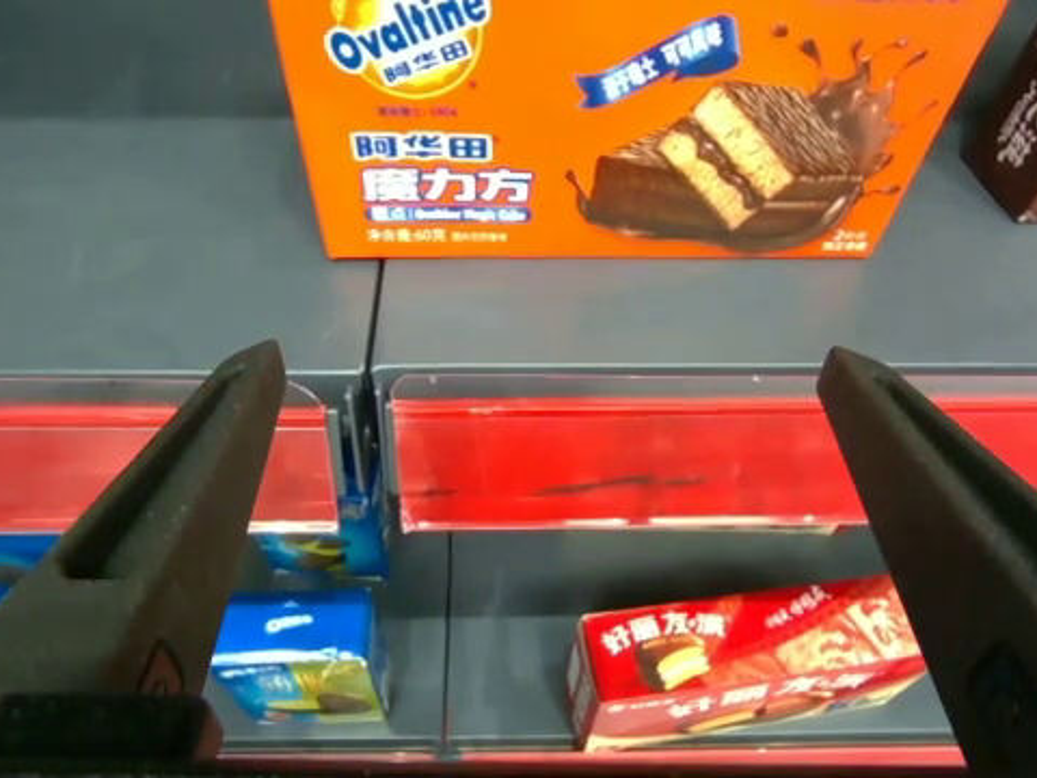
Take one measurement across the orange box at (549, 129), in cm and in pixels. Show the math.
Actual size ≈ 17.6 cm
Edges: (299, 129), (936, 129)
Size in the image = 936 - 299 = 637 px
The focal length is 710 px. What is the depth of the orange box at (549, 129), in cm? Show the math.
Distance = focal length × actual size / size in the image = 710 × 17.6 / 637 = 19.6 cm
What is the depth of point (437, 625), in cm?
56.4
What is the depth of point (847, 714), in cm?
50.5
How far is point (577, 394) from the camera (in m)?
0.195
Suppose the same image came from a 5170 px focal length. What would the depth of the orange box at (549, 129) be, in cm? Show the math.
Distance = focal length × actual size / size in the image = 5170 × 17.6 / 637 = 142.8 cm
